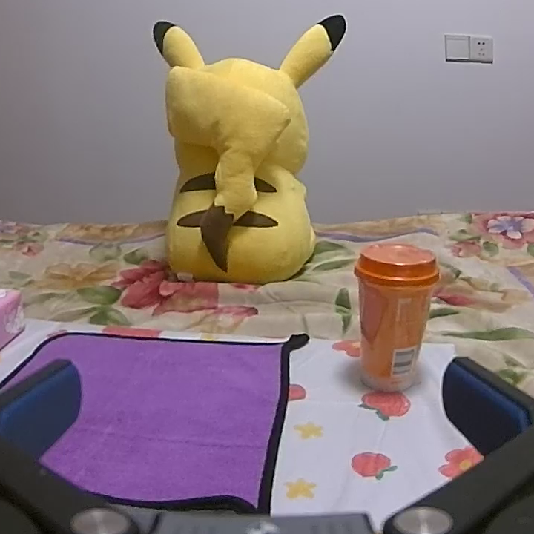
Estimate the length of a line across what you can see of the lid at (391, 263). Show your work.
Actual size ≈ 7.6 cm
Edges: (357, 261), (438, 268)
Apparent size = √((438 - 357)² + (268 - 261)²) = 81 px
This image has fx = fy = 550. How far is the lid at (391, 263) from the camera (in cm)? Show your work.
Distance from the camera = focal length × actual size / apparent size = 550 × 7.6 / 81 = 51.6 cm
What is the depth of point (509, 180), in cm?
178.7
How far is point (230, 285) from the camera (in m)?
0.846
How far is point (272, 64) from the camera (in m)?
1.765
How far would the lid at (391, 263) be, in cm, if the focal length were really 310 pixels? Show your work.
Distance from the camera = focal length × actual size / apparent size = 310 × 7.6 / 81 = 29.1 cm
